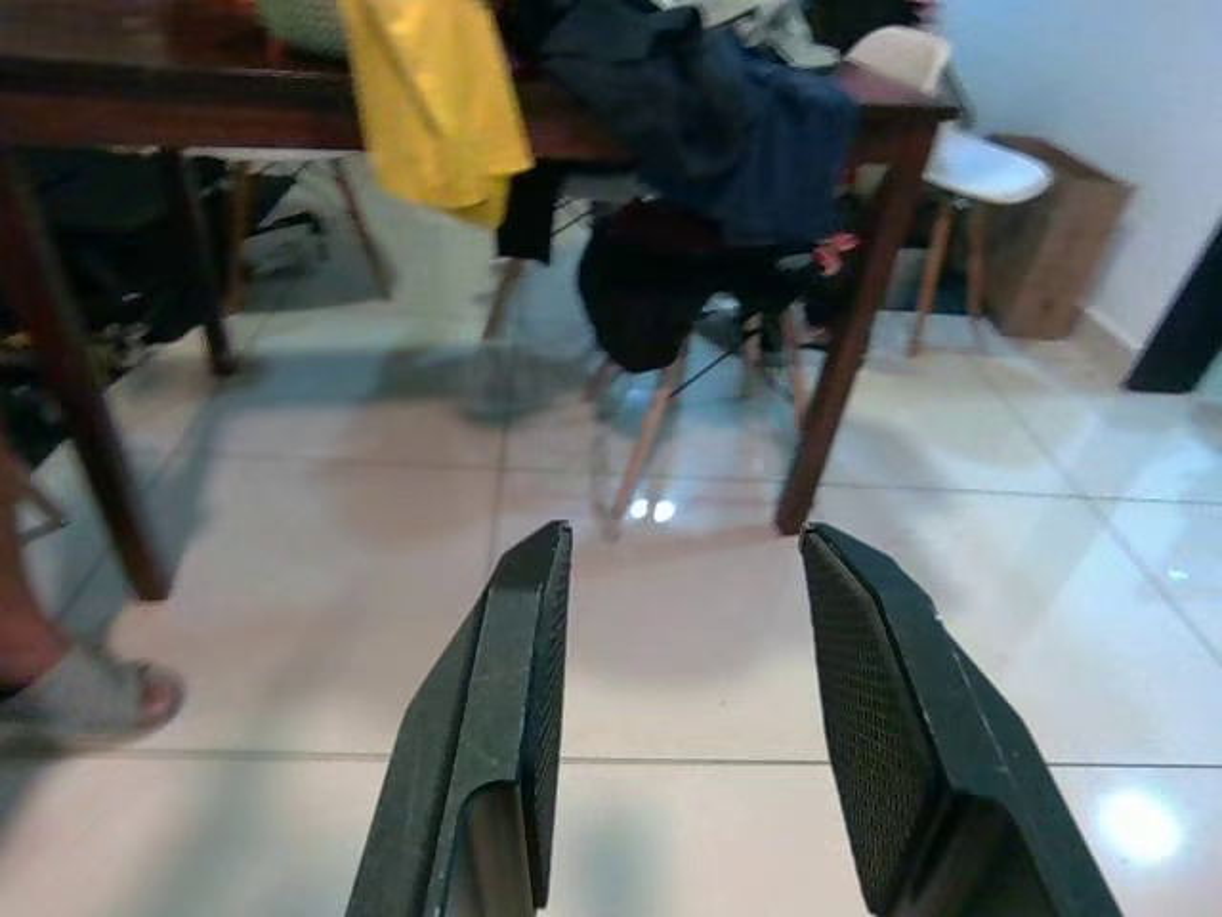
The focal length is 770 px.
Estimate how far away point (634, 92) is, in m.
0.69
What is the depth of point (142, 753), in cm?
80.5
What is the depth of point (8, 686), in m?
0.75
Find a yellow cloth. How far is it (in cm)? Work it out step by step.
Position in the image: (430, 86)
Edge pixels: (362, 125), (517, 95)
Apparent size = sqrt((517 - 362)^2 + (125 - 95)^2) = 158 px
Actual size: about 13.7 cm
Distance from the camera = focal length * actual size / apparent size = 770 * 13.7 / 158 = 66.8 cm
